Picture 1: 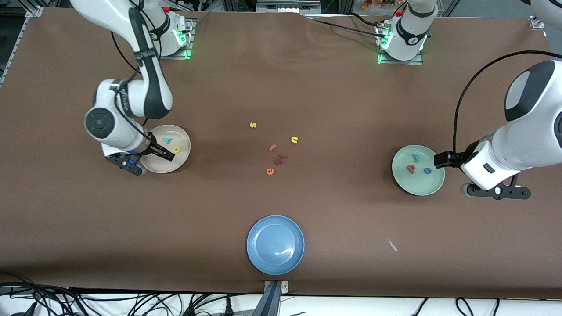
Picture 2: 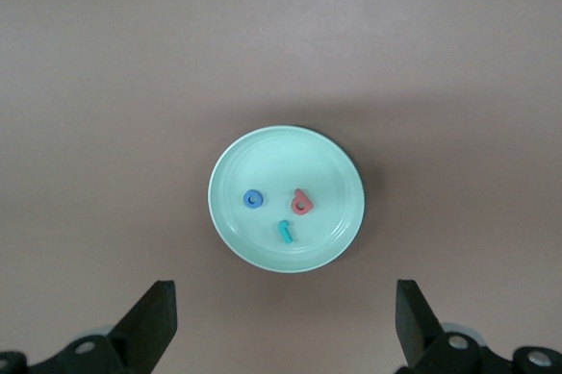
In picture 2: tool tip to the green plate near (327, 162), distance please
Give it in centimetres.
31.4 centimeters.
